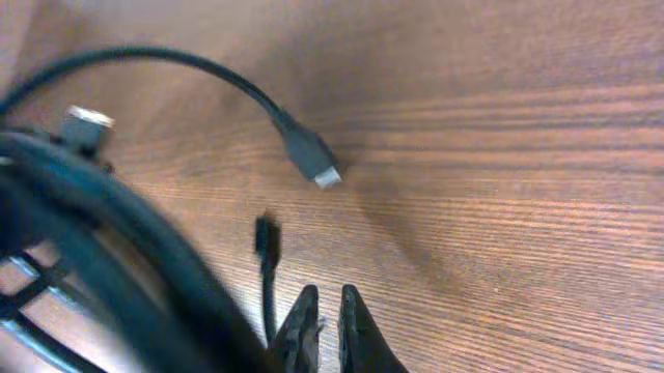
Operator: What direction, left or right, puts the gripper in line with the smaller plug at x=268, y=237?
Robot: Left, as far as I can tell.
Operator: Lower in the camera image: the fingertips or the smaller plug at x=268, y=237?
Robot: In the camera image, the fingertips appear lower than the smaller plug at x=268, y=237.
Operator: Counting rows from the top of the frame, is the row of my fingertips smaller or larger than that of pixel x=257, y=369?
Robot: The row number is smaller for the fingertips.
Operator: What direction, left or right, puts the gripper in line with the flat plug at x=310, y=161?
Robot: Left, as far as I can tell.
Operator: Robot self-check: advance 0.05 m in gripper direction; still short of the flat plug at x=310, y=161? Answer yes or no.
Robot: Yes.
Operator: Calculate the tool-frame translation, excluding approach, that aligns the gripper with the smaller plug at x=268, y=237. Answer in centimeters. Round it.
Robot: Move the gripper 4 cm to the left and 5 cm down.
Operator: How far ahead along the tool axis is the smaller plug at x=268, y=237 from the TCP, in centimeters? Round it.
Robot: 12 cm.
